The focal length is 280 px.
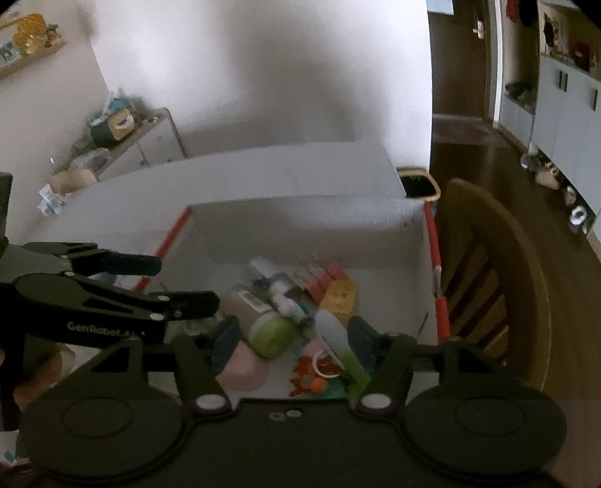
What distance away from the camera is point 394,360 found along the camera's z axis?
7.7 cm

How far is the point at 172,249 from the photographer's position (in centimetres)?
26.8

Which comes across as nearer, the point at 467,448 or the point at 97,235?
the point at 467,448

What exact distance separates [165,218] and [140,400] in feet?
1.584

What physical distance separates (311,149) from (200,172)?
0.275m

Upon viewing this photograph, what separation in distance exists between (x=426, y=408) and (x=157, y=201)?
0.588 meters

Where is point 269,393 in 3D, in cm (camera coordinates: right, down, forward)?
(-3.5, 12.7, 24.6)

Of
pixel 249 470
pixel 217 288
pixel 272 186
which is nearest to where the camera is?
pixel 249 470

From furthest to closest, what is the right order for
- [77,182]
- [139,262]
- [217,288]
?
[77,182] → [217,288] → [139,262]

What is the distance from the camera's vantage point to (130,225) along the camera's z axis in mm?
461

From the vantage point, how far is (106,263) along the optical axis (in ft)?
0.539

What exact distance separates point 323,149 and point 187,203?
351 millimetres

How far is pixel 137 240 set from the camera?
0.425 metres

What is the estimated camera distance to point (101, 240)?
17.22 inches

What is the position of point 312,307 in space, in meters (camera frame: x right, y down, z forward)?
(0.007, 0.047, 0.281)

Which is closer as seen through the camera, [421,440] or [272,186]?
[421,440]

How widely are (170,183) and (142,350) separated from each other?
0.584 metres

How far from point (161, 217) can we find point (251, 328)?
1.110 feet

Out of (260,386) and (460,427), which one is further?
(260,386)

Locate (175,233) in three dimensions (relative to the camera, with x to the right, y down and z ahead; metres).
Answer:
(-0.138, -0.029, 0.274)

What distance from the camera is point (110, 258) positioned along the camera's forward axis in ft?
0.550

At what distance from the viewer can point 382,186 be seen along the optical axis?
52.2cm

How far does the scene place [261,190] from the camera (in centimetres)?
51.2
